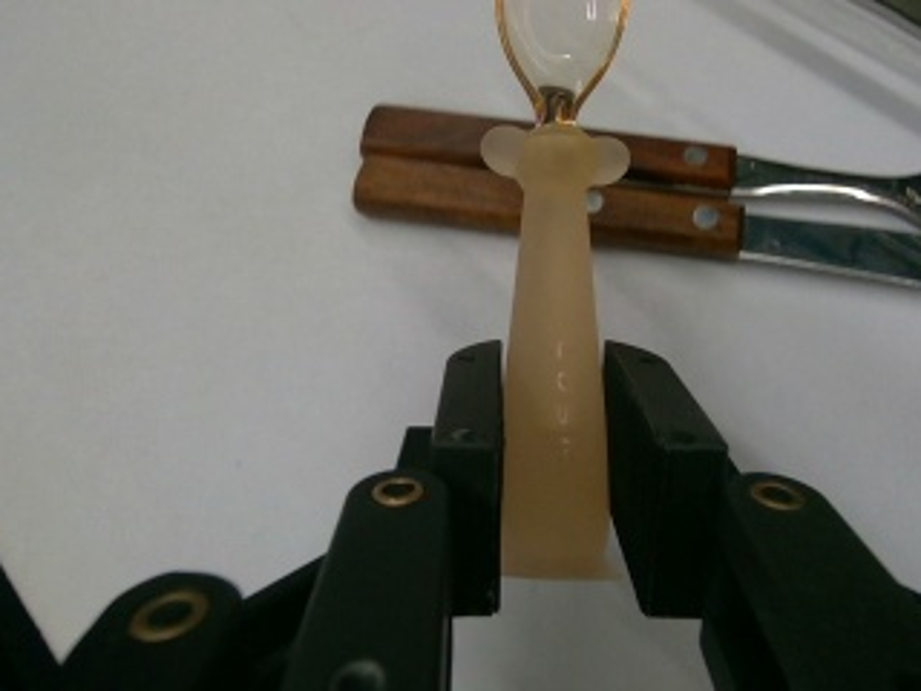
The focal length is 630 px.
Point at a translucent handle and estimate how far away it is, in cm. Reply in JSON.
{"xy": [554, 496], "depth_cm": 7.7}
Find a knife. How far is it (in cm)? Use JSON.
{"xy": [427, 179], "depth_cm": 16.1}
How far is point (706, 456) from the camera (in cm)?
6.8
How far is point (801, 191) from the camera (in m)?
0.156
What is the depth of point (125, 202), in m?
0.179
